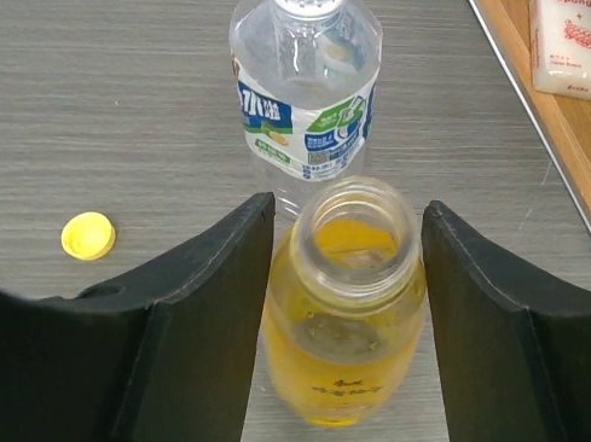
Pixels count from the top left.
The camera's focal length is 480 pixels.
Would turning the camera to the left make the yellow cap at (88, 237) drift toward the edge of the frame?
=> no
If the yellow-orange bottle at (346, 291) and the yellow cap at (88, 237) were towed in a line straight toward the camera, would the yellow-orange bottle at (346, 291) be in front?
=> yes
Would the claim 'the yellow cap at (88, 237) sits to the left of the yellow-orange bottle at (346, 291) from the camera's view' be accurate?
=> yes
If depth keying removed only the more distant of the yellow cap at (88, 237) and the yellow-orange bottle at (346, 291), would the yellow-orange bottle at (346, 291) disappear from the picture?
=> no
